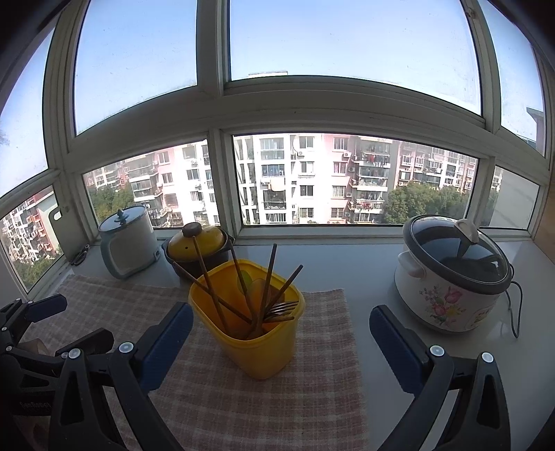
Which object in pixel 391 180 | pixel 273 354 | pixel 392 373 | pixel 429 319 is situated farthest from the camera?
pixel 391 180

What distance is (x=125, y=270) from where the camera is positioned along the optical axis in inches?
18.77

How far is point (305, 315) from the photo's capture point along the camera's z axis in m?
0.39

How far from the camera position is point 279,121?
0.44m

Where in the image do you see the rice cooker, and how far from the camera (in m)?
(451,278), 0.246 m

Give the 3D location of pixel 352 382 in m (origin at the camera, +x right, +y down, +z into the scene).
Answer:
(0.112, 0.216, 0.263)

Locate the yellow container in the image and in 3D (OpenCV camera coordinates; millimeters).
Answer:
(253, 343), at (-27, 105, 200)

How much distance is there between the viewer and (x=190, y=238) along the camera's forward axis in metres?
0.47

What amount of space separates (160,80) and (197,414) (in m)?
0.75

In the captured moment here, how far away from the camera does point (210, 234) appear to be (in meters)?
0.49

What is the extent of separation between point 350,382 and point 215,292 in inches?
9.97

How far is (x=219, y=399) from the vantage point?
24.9 centimetres

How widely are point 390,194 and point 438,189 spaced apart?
0.633ft

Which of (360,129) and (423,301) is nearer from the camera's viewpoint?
(423,301)

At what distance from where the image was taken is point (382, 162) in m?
0.53

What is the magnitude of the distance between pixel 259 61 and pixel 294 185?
373mm

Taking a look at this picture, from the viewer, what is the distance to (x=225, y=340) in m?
0.20

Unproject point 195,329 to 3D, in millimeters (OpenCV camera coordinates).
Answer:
(-164, 170, 368)

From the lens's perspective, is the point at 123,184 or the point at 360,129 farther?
the point at 123,184
